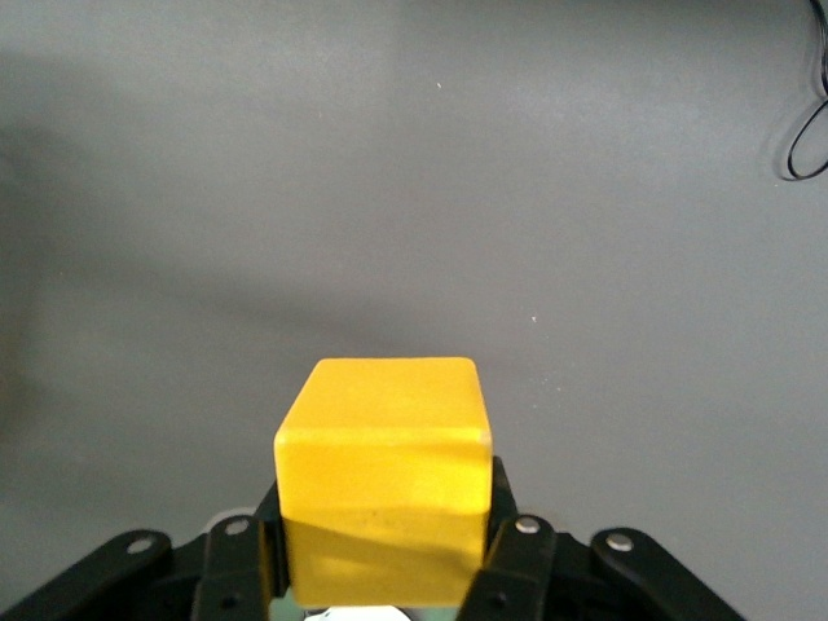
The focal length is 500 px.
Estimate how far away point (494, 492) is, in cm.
13.2
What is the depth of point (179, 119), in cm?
54.2
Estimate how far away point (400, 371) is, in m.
0.154
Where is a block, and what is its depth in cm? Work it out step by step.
Location: (383, 440)
Endpoints: (277, 483), (490, 483)
Apparent span = 490 - 277 = 213 px
Real span ≈ 5.0 cm
Distance from the camera = focal length · real span / apparent span = 500 · 5.0 / 213 = 11.7 cm
